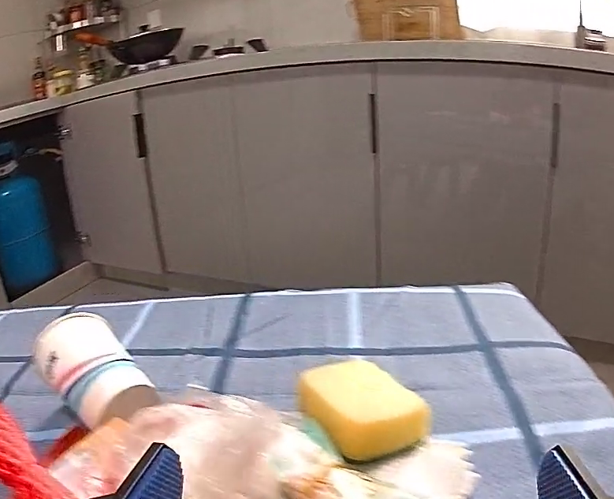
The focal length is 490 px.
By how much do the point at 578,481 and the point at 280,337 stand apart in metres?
0.340

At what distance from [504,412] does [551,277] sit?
0.899 meters

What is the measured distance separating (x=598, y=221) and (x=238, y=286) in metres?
1.081

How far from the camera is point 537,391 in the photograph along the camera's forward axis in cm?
30.8

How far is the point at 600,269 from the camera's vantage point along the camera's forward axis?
0.997 meters

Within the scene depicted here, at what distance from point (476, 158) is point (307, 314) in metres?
0.786

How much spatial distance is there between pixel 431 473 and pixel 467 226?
98.0 centimetres

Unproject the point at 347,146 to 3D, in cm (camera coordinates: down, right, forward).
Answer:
(-26.3, 9.8, 121.8)

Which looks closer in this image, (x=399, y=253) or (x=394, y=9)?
(x=399, y=253)

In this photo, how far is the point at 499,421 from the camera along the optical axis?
28.5 centimetres

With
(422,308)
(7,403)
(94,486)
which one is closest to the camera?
(94,486)

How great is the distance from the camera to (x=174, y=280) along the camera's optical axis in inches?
67.50

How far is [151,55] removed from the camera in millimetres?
1707

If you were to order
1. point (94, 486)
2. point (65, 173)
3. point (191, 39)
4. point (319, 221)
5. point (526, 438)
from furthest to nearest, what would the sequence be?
point (191, 39)
point (65, 173)
point (319, 221)
point (526, 438)
point (94, 486)

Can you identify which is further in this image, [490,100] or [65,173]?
[65,173]

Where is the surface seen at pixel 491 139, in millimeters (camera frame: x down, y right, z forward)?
(-261, 411, 1036)

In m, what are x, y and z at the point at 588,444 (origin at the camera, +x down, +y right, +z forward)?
(0.119, 0.177, 0.251)

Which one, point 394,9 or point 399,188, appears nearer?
point 399,188

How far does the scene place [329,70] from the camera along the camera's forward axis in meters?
1.171

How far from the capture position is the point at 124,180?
1.649 meters

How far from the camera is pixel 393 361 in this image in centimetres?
36.5

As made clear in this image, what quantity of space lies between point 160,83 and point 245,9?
0.632 m

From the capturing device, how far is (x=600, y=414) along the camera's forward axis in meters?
0.276
